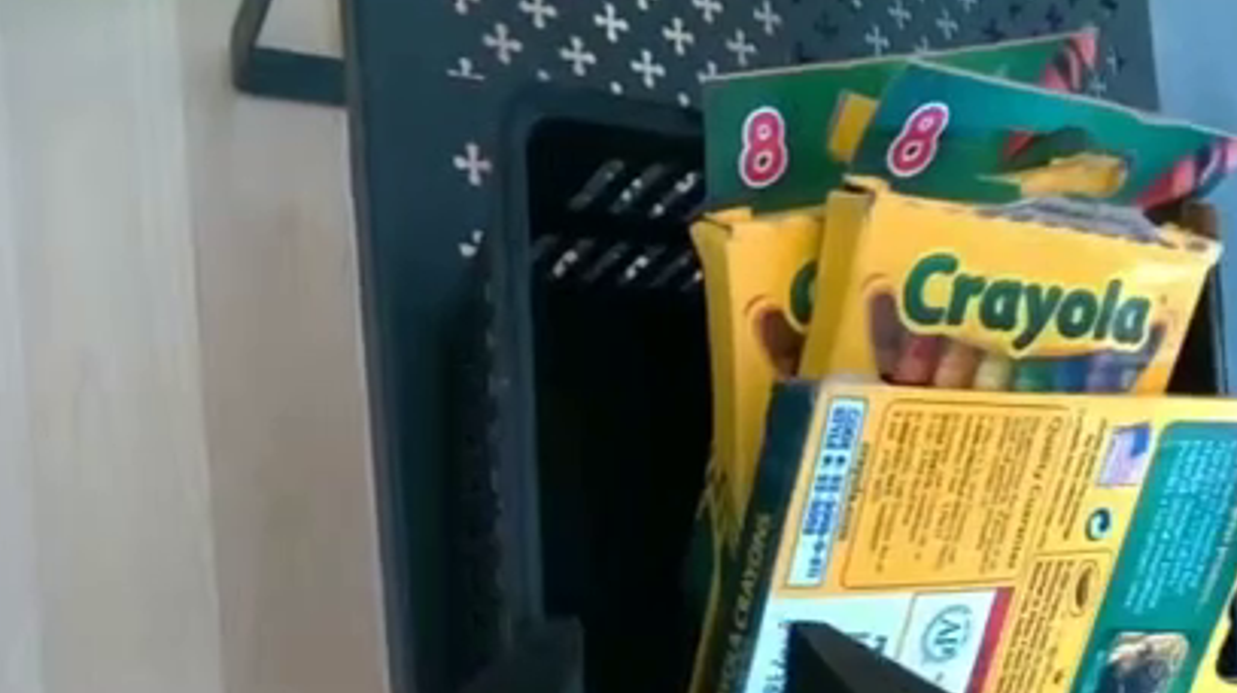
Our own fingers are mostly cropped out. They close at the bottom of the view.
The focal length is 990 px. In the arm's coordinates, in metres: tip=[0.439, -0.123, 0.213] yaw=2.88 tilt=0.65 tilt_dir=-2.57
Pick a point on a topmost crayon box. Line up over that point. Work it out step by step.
Topmost crayon box: pixel (1019, 575)
Spot straight below the gripper: (474, 642)
Error right in the image ~ 0.062 m
Error up in the image ~ 0.011 m
Image right, in the arm's axes = (cos(yaw), sin(yaw)) = (cos(2.88), sin(2.88)) = (-0.966, 0.259)
Image up, in the arm's axes = (-sin(yaw), cos(yaw)) = (-0.259, -0.966)
Move = error right * image right + error up * image up = 0.062 * (-0.966, 0.259) + 0.011 * (-0.259, -0.966) = (-0.063, 0.005) m
Target = tip + move = (0.439, -0.123) + (-0.063, 0.005) = (0.376, -0.118) m
Distance to move = sqrt((-0.063)**2 + 0.005**2) = 0.063 m
Lined up before moving (within 0.02 m)? 0.063 >= 0.02, so no
